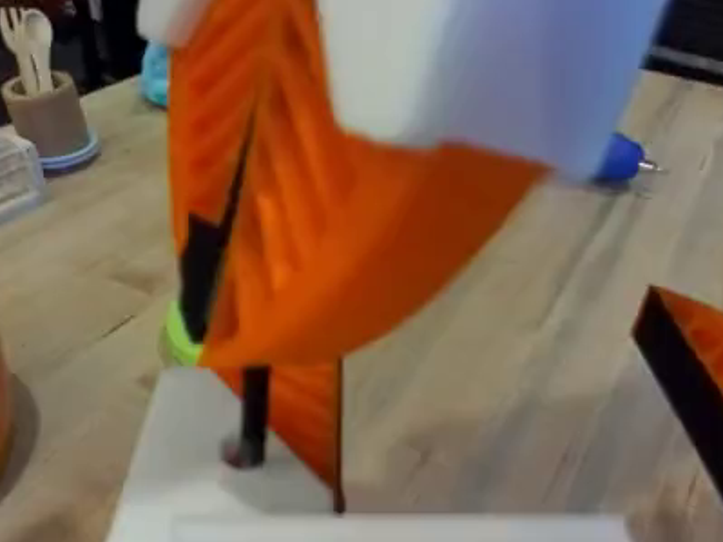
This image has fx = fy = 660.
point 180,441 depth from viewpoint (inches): 4.3
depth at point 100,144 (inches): 24.3
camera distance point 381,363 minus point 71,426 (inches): 2.2
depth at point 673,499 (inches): 13.5
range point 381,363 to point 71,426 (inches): 7.1
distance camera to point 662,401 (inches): 15.7
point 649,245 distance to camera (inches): 21.1
